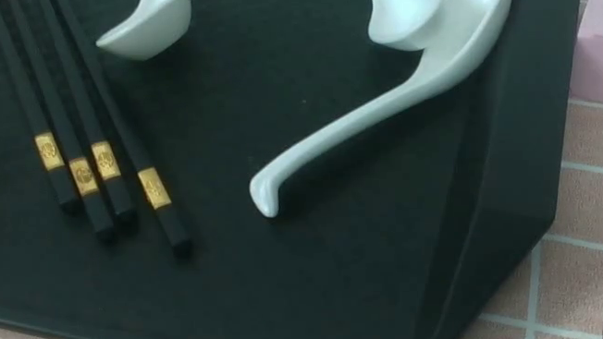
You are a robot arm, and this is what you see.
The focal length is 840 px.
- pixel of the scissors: not in view
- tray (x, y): <328, 279>
